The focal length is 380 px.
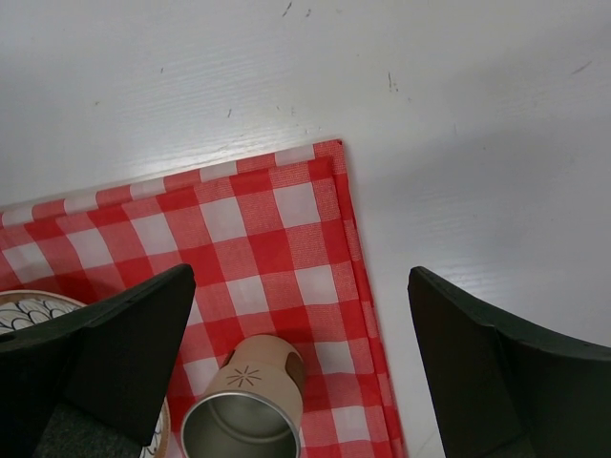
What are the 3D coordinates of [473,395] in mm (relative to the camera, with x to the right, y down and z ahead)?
(37, 39, 86)

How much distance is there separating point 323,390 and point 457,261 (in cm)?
15.2

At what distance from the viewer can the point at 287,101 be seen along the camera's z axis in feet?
0.88

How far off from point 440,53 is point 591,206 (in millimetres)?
151

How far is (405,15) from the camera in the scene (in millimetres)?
247

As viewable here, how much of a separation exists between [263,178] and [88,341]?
0.626 ft

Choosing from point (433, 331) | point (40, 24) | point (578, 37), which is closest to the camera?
point (433, 331)

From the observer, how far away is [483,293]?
28.2 centimetres

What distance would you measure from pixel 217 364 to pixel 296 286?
0.331 ft

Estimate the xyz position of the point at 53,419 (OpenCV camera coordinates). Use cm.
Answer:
(-5.2, 3.8, 7.4)

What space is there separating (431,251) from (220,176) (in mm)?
165

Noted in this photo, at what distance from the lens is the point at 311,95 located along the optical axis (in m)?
0.26

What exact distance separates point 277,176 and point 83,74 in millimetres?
168

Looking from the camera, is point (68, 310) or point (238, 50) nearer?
point (238, 50)

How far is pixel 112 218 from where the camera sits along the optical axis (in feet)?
0.93

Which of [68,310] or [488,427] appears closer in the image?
[488,427]

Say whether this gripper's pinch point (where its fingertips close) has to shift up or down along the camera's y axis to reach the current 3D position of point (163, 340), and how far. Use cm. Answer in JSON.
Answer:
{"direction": "down", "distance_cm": 1.9}

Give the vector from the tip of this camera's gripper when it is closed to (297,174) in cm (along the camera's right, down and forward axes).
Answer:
(-0.6, -5.5, 11.1)

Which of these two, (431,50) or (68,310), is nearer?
(431,50)

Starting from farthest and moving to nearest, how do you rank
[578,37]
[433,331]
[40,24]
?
1. [40,24]
2. [578,37]
3. [433,331]

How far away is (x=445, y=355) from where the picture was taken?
105 millimetres

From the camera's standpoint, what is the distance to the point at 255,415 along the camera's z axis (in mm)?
284

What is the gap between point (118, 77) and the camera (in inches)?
10.84

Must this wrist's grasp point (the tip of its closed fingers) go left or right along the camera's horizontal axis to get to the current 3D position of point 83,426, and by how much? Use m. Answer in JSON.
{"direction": "left", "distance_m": 0.046}

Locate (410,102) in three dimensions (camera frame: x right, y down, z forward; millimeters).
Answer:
(67, -86, 259)

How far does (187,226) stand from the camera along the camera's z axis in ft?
0.93

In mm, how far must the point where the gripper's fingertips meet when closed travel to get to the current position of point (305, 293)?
144
